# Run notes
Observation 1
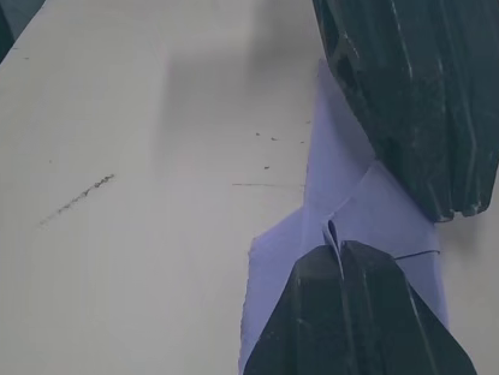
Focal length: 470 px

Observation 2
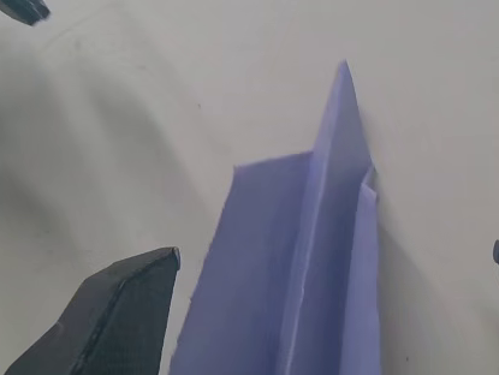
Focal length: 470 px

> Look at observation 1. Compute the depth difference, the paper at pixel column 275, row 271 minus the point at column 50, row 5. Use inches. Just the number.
-2.8
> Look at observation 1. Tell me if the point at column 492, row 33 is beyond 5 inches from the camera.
no
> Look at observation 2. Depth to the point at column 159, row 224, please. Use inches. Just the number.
7.9
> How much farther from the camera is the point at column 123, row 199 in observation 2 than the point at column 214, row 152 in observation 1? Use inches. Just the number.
3.3
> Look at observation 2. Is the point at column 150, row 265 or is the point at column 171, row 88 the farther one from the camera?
point at column 171, row 88
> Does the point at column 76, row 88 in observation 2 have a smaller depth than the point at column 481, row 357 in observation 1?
no
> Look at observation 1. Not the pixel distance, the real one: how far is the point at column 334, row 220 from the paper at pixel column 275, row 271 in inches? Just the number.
0.7
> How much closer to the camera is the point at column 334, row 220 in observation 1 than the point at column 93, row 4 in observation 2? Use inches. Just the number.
8.3
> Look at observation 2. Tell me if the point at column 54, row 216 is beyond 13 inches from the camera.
no
